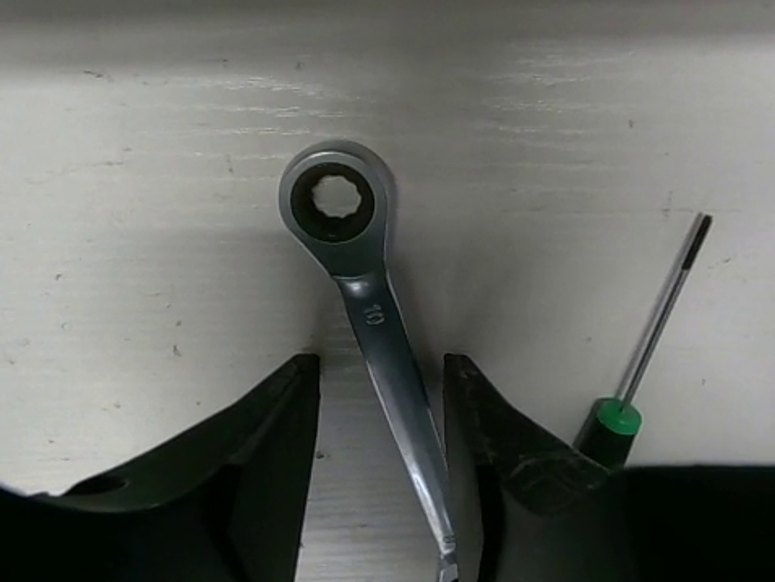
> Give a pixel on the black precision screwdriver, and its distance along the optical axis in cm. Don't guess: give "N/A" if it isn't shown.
(x=647, y=336), 14.6 centimetres
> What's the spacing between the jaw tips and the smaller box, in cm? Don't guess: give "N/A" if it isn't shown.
N/A
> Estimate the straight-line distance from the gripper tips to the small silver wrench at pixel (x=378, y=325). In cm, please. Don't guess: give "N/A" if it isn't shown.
1.2
